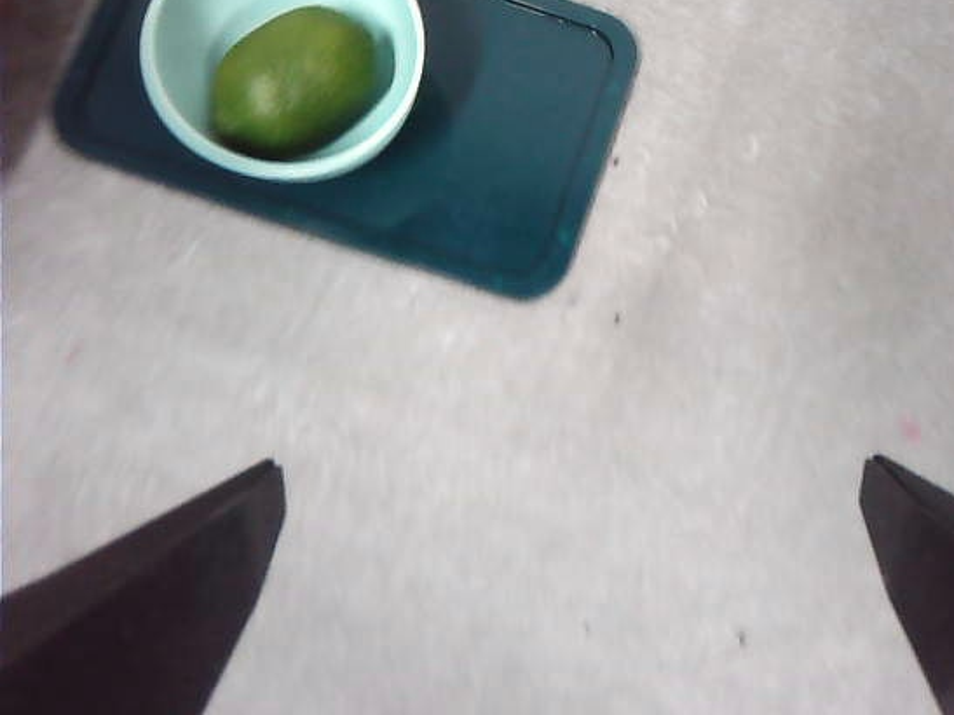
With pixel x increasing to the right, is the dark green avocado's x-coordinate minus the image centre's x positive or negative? negative
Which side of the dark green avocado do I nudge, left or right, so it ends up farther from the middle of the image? right
